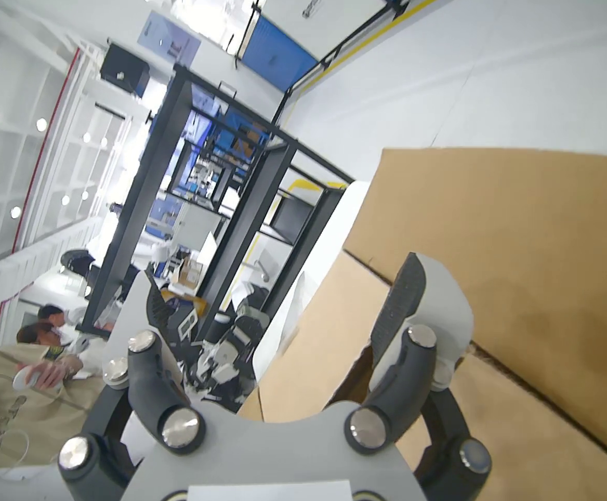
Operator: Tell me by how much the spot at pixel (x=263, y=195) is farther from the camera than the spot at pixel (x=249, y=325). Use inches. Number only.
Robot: 10.7
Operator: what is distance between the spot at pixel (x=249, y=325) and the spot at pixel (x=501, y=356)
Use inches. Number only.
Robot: 15.7
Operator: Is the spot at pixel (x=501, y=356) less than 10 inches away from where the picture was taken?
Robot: Yes.
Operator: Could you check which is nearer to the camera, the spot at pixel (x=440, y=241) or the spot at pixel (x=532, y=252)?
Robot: spot at pixel (x=532, y=252)
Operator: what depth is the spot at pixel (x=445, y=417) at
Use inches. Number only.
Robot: 3.0
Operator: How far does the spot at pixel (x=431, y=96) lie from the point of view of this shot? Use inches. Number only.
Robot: 56.2
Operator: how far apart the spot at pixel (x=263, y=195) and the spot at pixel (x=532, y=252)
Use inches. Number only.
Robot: 26.5
